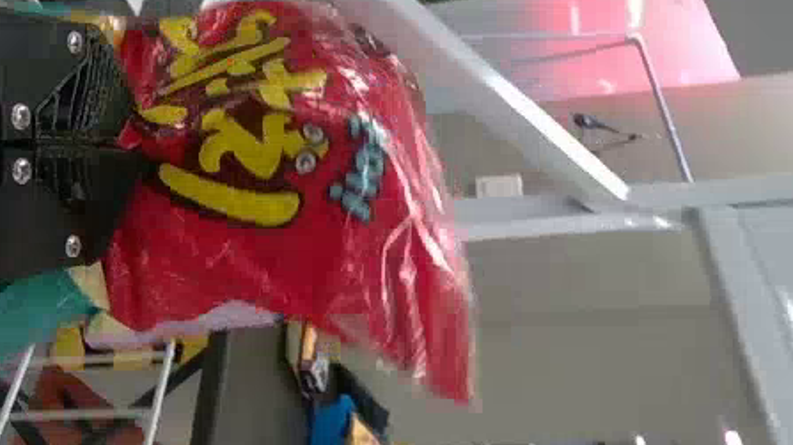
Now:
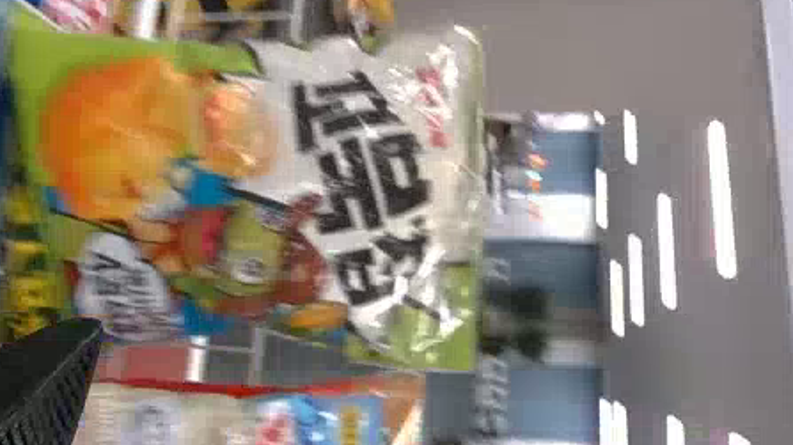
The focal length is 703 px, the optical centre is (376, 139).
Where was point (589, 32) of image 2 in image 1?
[575, 351]
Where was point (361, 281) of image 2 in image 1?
out of view
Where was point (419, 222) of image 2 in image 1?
out of view
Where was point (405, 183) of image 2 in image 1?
out of view
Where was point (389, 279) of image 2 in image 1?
out of view
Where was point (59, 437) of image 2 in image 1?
on the gripper
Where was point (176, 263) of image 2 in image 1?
out of view
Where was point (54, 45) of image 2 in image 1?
out of view
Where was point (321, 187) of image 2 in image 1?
out of view
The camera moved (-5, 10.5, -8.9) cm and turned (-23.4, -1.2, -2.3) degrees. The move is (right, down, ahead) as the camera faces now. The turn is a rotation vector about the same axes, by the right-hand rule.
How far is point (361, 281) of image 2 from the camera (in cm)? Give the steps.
In image 1: out of view, so can't triangulate
Depth by eye ≈ 29.7 cm
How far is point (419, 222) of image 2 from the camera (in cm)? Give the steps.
In image 1: out of view, so can't triangulate
Depth by eye ≈ 30.7 cm
